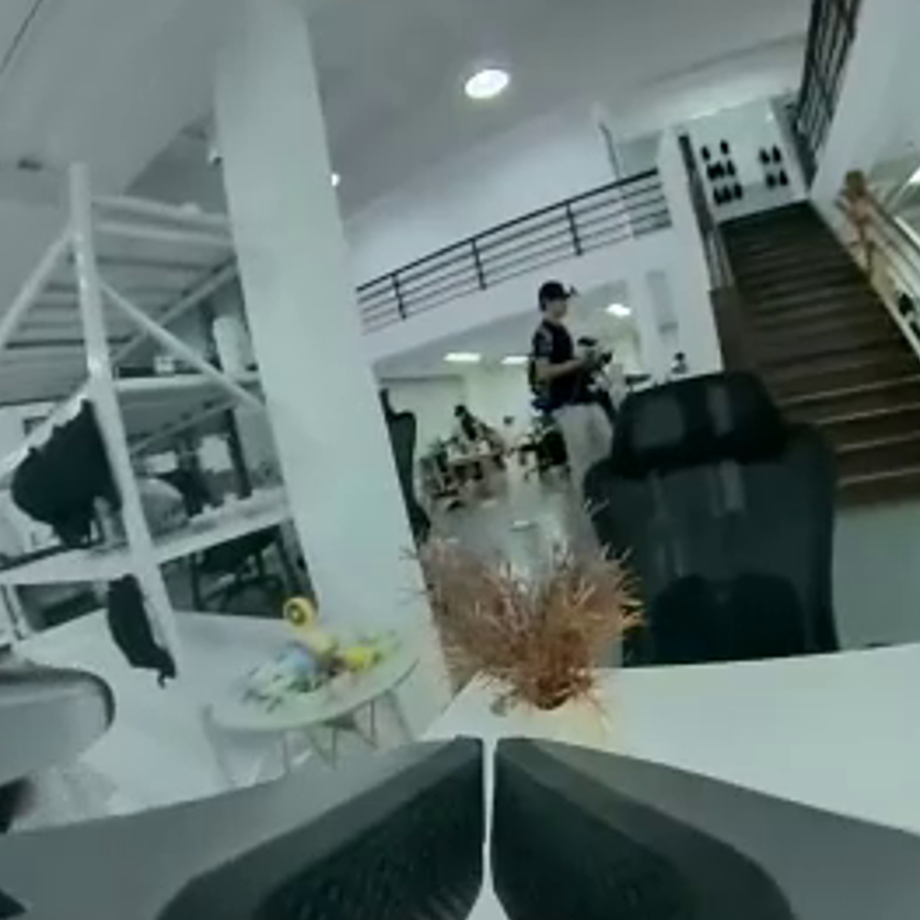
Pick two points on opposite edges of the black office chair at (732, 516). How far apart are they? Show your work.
Real span ≈ 46.9 cm
Opposite edges: (595, 526), (832, 509)
Span in the image = √((832 − 595)² + (526 − 509)²) = 238 px
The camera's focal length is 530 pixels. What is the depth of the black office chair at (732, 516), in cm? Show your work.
Distance from the camera = focal length × real span ÷ span in the image = 530 × 46.9 ÷ 238 = 104.4 cm
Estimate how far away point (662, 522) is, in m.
1.036
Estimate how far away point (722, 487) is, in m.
0.988
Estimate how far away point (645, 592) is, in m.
1.048
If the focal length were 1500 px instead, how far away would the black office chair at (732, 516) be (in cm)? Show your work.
Distance from the camera = focal length × real span ÷ span in the image = 1500 × 46.9 ÷ 238 = 295.6 cm
